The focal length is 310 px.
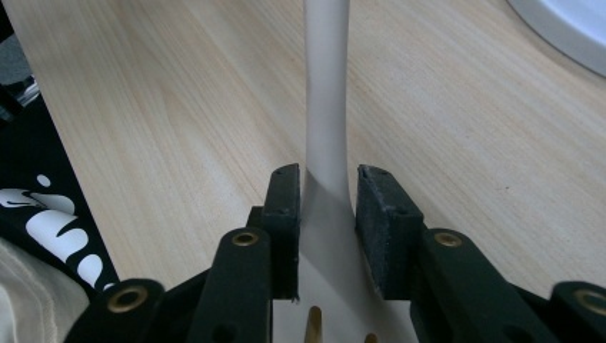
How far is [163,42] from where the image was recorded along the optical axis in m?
0.183

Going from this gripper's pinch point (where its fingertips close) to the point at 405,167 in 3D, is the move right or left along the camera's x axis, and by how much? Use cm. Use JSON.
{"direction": "right", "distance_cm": 3.5}

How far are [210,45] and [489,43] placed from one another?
142 millimetres

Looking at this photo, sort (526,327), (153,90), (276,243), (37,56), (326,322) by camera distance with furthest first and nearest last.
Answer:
1. (37,56)
2. (153,90)
3. (326,322)
4. (276,243)
5. (526,327)

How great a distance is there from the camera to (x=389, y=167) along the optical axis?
13.5 cm

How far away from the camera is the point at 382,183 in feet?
0.290

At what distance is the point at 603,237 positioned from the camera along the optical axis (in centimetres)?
11.1

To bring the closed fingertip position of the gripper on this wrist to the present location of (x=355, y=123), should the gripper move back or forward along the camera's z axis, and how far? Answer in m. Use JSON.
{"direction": "forward", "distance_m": 0.031}

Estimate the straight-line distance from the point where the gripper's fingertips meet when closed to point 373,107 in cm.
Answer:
5.3

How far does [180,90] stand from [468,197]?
15.2 centimetres

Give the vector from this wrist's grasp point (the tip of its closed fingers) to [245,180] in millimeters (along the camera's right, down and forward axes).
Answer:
(-36, -2, 35)

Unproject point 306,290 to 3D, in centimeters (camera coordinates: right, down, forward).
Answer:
(0.1, 3.9, 10.0)

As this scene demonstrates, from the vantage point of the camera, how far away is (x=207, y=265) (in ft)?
0.457

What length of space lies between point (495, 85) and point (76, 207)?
0.254 metres

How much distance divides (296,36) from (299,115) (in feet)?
0.151

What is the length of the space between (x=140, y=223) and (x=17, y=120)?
0.153 metres

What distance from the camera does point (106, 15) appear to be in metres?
0.200

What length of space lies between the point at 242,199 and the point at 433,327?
0.329ft

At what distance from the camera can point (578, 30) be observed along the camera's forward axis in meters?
0.123

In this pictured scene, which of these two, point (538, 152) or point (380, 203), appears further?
point (538, 152)

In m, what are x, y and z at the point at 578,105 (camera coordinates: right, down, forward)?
(0.112, -0.027, 0.125)

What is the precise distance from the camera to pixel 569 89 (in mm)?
128

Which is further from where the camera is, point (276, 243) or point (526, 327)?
point (276, 243)

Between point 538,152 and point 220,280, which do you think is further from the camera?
point 538,152

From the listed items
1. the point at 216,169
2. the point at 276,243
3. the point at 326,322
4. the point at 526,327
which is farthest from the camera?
the point at 216,169

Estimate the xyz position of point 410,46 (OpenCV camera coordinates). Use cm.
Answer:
(5.2, -6.0, 14.8)

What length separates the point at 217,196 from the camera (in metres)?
0.148
